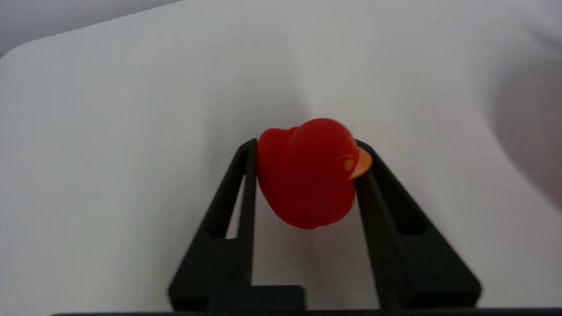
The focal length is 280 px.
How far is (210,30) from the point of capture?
0.781 ft

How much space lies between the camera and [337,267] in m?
0.133

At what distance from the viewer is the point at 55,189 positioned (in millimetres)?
181

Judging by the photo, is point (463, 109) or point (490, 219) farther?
point (463, 109)

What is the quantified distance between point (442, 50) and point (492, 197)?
0.346 ft

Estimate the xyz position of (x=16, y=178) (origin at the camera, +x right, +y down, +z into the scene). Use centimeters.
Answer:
(-18.3, 1.2, 19.1)

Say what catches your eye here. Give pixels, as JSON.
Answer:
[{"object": "small glossy red duck", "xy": [307, 175]}]

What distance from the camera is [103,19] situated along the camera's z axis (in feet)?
0.925

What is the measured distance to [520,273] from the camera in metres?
0.121

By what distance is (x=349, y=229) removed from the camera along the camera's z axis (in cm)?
14.1

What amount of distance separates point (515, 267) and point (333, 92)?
130 millimetres

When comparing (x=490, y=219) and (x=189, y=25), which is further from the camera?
(x=189, y=25)

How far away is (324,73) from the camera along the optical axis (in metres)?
0.194

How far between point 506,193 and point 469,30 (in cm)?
12.1

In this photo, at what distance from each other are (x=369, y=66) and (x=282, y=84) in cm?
6.0

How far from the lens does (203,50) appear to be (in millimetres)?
226

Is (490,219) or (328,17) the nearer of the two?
(490,219)

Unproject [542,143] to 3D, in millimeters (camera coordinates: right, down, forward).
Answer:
(135, -9, 147)
